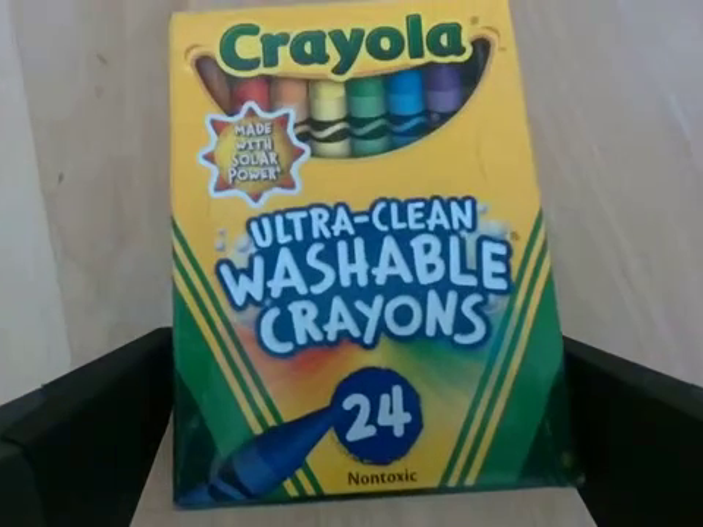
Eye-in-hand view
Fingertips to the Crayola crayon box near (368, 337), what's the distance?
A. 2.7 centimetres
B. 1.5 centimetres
A
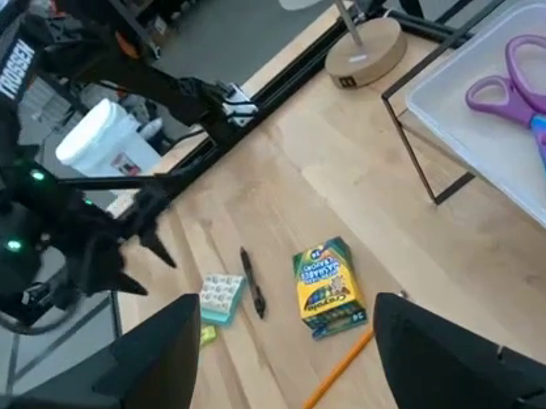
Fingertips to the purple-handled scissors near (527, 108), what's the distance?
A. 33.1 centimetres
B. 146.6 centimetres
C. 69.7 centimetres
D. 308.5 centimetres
A
